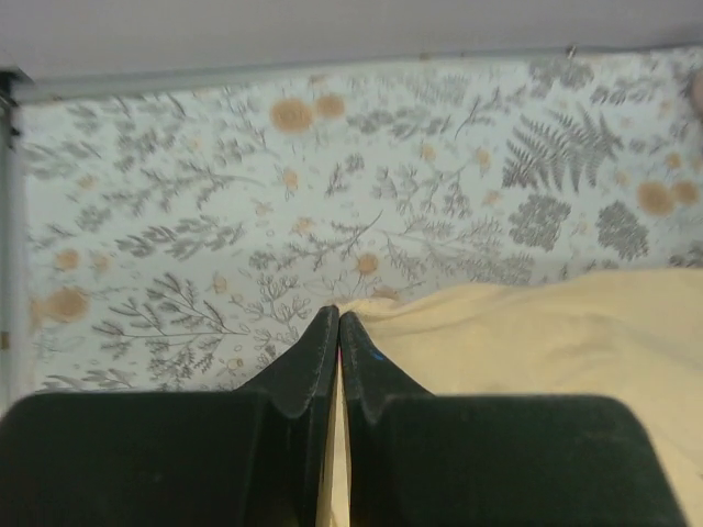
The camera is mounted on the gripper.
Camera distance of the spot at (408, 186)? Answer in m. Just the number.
0.413
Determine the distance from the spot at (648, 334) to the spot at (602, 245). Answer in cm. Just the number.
12.5
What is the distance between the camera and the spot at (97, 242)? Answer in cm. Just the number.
36.0
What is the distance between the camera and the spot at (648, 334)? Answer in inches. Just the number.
12.9
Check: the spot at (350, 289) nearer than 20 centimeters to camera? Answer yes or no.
No.
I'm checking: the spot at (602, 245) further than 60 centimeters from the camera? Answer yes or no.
No.
